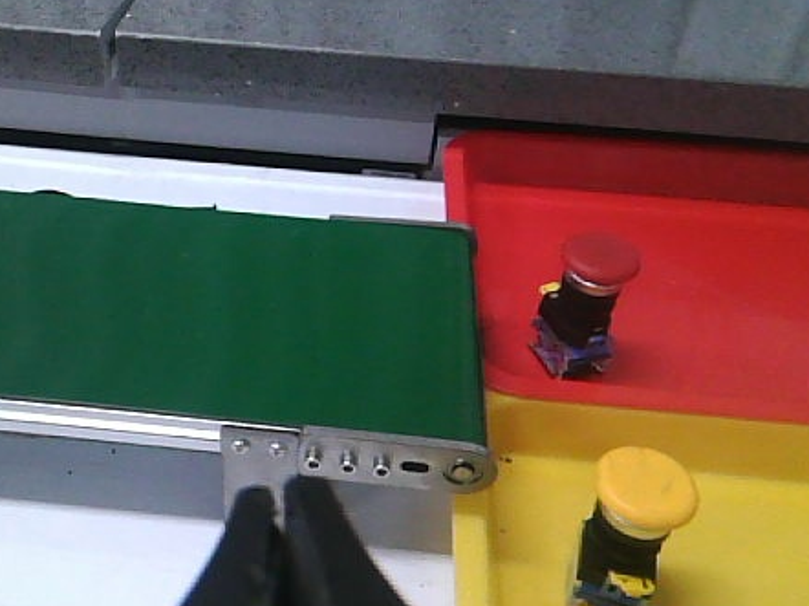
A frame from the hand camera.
To reach the yellow button at pixel column 648, row 493, the hand has to go right.
Measured from the fingertips, the red button at pixel column 599, row 257 is 369 millimetres away.
Measured along the approach axis, the fingertips are short of the yellow button at pixel column 648, row 493 by 198 millimetres.
